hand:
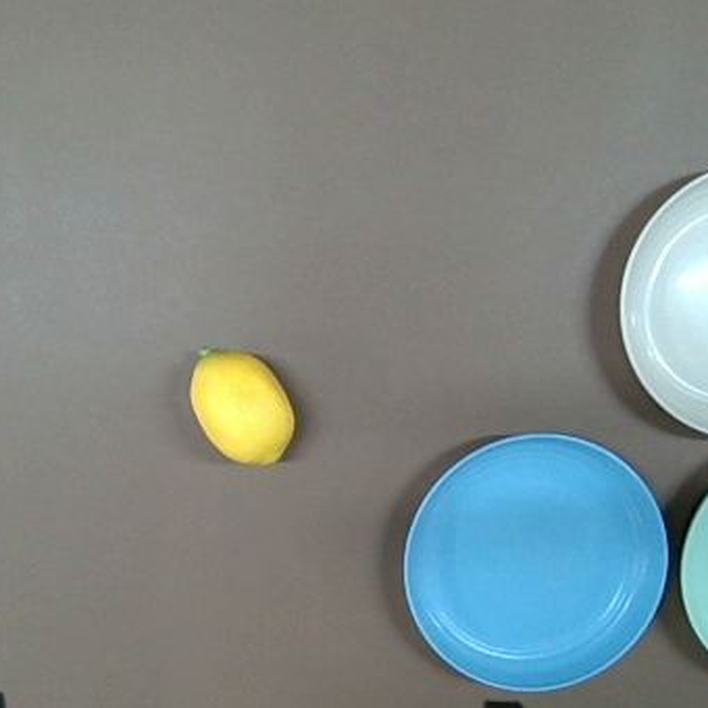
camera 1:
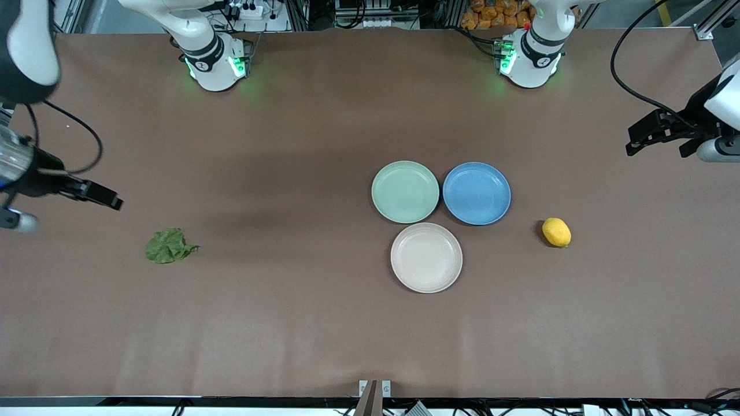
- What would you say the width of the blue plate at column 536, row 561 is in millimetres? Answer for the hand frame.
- About 201 mm
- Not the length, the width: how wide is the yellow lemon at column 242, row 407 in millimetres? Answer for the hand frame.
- About 71 mm
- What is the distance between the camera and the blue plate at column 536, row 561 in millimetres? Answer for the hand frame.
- About 621 mm
